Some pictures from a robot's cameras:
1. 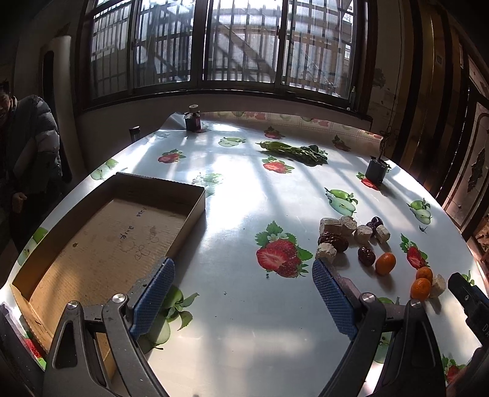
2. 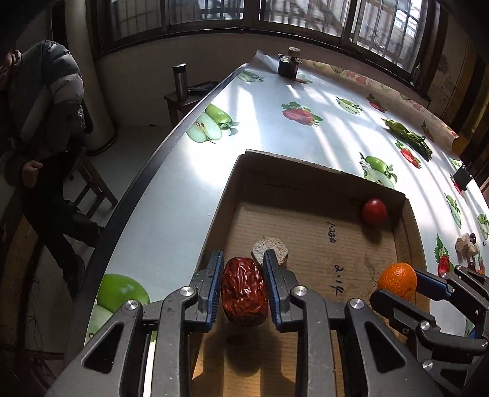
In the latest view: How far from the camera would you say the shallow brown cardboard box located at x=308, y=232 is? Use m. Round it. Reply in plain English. The depth is 0.17 m.
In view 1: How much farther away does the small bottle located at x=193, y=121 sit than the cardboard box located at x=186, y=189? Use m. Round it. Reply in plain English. Approximately 0.33 m.
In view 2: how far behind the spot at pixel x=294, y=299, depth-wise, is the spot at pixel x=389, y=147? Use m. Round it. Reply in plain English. I'd say 0.21 m.
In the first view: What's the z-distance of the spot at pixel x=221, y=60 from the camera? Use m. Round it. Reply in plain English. About 1.10 m.
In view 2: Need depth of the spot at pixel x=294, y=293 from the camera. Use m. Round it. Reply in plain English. Its depth is about 0.07 m.
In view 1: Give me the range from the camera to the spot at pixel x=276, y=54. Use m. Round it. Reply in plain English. 1.03 m.
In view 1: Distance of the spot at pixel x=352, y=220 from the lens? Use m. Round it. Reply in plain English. Around 0.26 m.
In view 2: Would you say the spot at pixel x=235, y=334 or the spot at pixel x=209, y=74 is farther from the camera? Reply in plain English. The spot at pixel x=209, y=74 is further away.
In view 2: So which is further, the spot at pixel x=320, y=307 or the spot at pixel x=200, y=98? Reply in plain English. The spot at pixel x=200, y=98 is further away.
